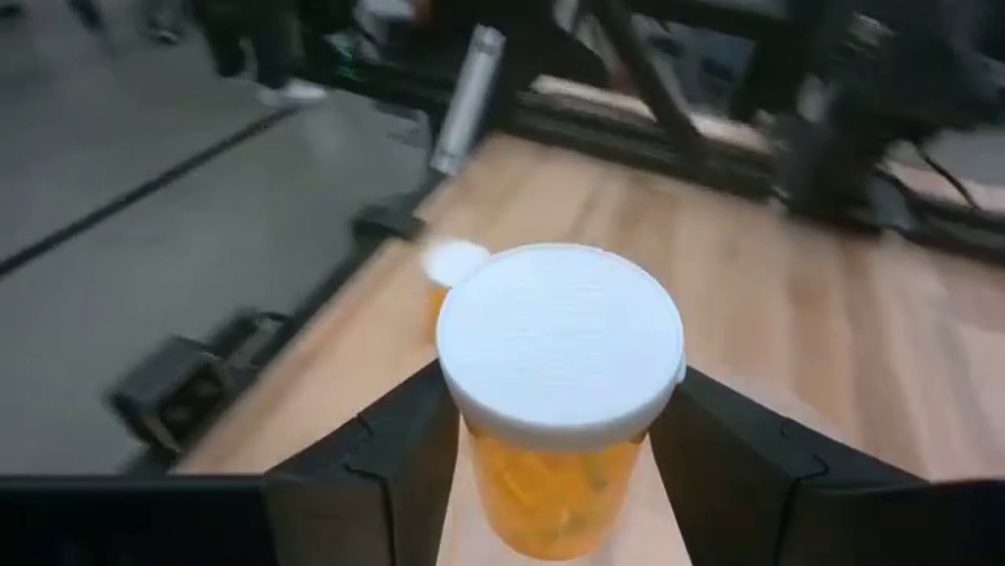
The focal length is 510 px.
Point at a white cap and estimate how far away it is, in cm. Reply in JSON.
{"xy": [559, 330], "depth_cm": 8.8}
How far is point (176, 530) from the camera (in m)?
0.036
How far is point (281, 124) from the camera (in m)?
2.195
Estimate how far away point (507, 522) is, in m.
0.114
